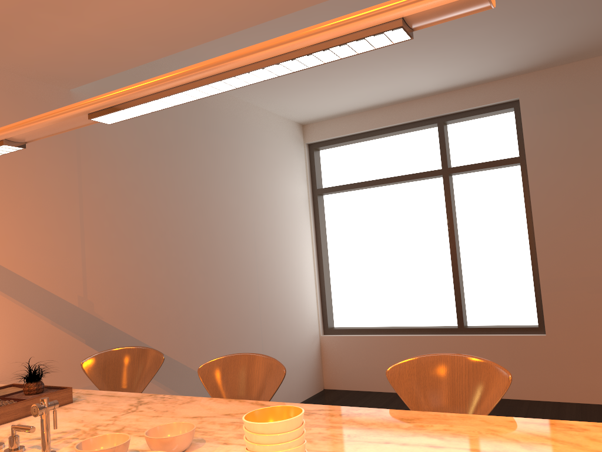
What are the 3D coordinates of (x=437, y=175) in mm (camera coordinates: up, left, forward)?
(519, -1390, 5324)

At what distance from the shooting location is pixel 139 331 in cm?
354

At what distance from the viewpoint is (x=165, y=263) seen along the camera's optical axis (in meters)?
3.83

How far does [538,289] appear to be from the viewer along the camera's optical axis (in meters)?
4.82

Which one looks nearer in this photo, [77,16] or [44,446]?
[44,446]

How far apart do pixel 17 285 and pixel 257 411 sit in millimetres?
2158

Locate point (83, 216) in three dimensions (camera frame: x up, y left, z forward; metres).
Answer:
(0.06, 1.35, 3.25)

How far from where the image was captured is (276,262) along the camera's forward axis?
5184 millimetres

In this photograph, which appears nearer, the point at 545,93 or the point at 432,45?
the point at 432,45

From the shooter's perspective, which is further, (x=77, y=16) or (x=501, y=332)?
(x=501, y=332)

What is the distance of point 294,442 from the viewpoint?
1113 millimetres

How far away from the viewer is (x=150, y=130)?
384 centimetres

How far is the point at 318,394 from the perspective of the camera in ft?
18.3

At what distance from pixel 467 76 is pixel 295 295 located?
8.92ft

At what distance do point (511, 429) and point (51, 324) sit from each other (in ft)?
8.36

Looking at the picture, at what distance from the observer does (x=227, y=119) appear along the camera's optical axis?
4717 mm

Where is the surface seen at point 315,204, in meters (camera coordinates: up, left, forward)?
(0.25, -0.17, 6.02)

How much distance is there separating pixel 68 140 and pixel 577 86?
13.8 ft

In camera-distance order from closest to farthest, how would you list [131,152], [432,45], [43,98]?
[43,98] < [131,152] < [432,45]

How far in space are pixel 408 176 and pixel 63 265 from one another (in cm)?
357

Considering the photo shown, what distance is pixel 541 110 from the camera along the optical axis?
4.78m

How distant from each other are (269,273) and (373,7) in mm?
4176

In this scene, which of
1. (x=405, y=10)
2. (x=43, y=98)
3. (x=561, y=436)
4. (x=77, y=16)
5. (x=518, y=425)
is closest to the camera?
(x=405, y=10)
